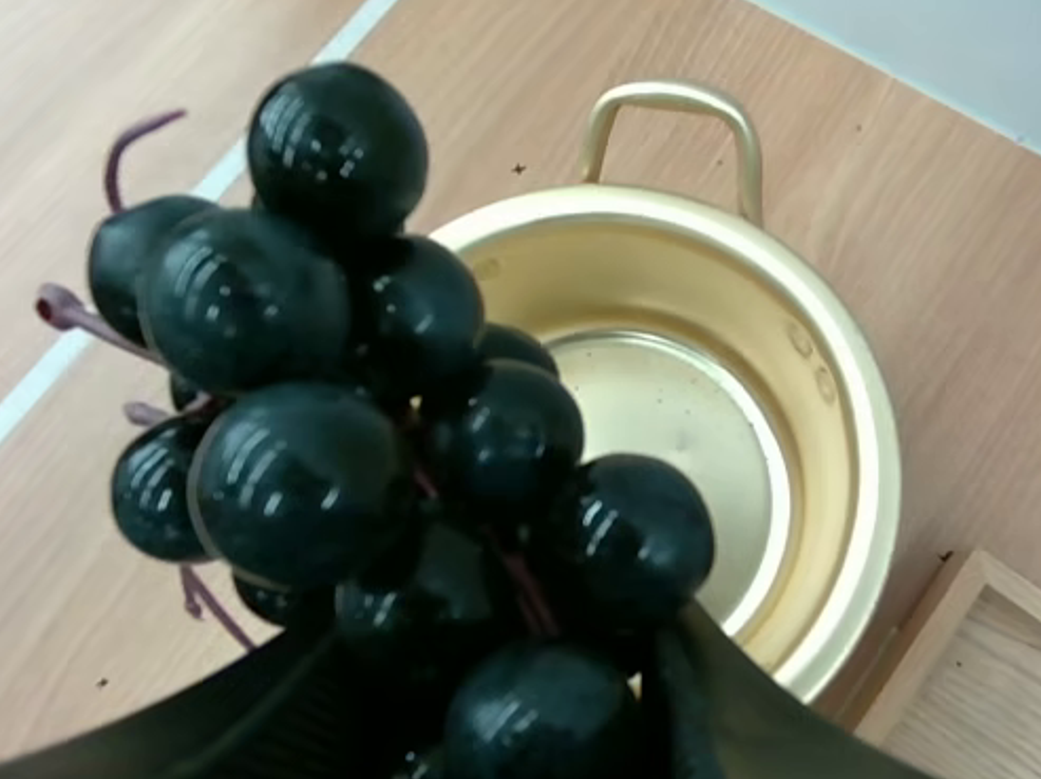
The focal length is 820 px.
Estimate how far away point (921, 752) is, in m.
0.247
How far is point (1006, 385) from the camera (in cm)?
28.4
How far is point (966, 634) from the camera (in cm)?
25.4
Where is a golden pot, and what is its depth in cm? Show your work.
Position in the image: (714, 296)
Opposite edges: (583, 166), (880, 590)
Size in the image = √((880 − 583)² + (590 − 166)²) = 518 px
Actual size ≈ 14.4 cm
Distance from the camera = focal length × actual size / size in the image = 820 × 14.4 / 518 = 22.8 cm
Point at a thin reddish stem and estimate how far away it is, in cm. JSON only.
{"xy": [155, 123], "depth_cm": 34.8}
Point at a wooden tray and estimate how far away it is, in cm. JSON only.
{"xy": [1004, 697], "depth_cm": 24.8}
